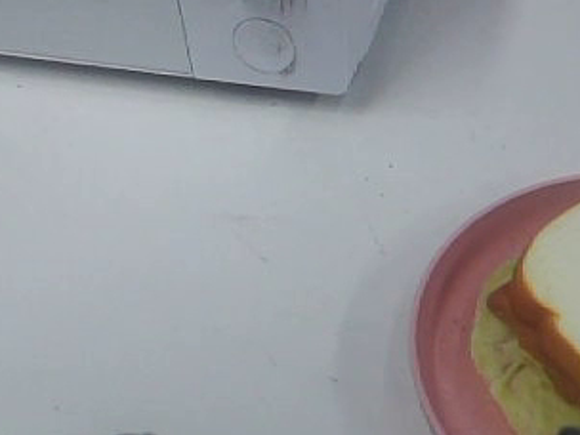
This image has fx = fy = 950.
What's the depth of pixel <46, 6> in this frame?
Pixel <46, 6> sits about 55.8 centimeters away.

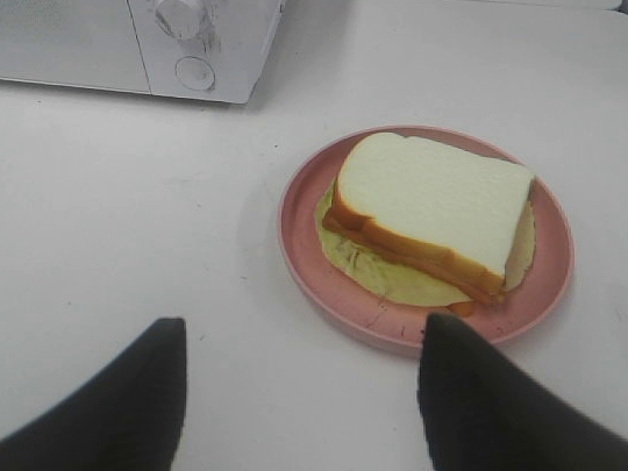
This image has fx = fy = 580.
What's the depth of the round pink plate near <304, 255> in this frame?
The round pink plate near <304, 255> sits about 41.9 centimeters away.

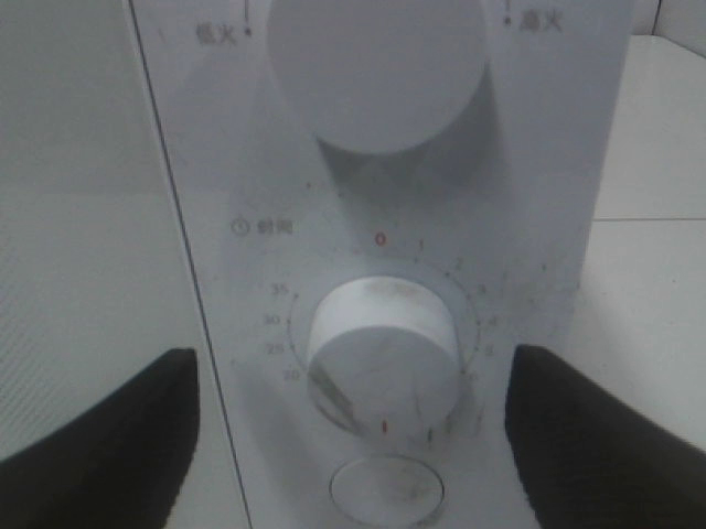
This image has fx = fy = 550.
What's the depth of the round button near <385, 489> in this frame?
The round button near <385, 489> sits about 17.1 centimeters away.

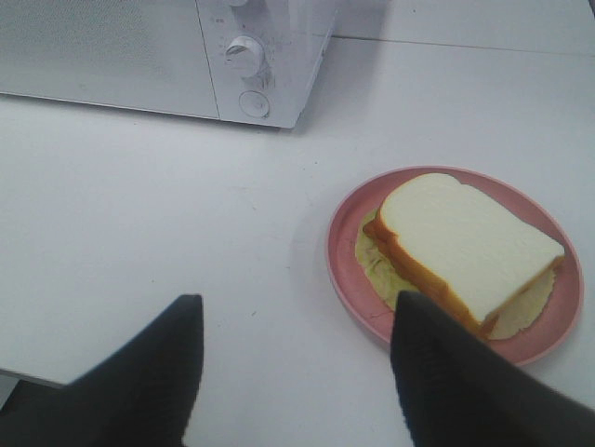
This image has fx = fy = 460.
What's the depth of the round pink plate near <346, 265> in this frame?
The round pink plate near <346, 265> sits about 41.3 centimeters away.

